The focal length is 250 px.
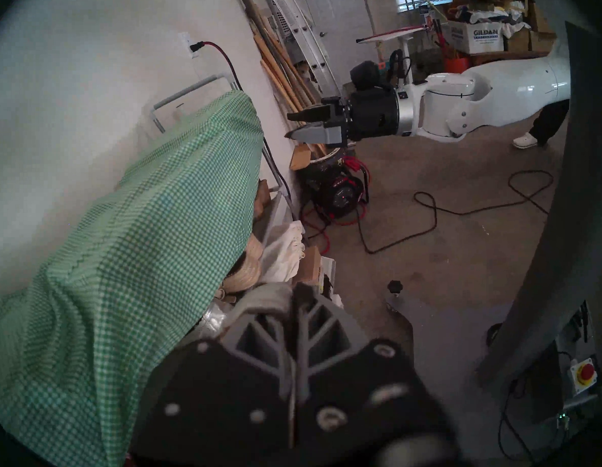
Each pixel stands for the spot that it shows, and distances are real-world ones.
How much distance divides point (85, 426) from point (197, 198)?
0.286 meters

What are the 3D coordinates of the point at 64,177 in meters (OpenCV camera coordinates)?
(-0.498, -0.117, 0.429)

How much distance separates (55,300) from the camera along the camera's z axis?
0.199m

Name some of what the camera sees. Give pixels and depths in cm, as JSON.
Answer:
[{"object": "green checked cloth", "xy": [119, 249], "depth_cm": 22.8}]

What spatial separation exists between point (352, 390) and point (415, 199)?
164.0cm

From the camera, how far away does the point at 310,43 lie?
172.3 cm

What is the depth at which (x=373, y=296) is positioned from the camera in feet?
3.839

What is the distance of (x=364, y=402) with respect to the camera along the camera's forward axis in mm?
59

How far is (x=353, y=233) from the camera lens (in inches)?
59.55

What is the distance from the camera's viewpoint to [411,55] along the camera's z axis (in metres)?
3.088

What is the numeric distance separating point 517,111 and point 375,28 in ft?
12.687

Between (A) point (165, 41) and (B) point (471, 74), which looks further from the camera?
(A) point (165, 41)

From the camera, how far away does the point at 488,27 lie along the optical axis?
175.1 centimetres

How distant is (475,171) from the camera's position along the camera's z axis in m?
1.484

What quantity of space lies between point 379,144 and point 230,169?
2.045 meters

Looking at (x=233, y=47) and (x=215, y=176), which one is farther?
(x=233, y=47)

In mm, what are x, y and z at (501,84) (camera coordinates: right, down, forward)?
(283, -209, 288)
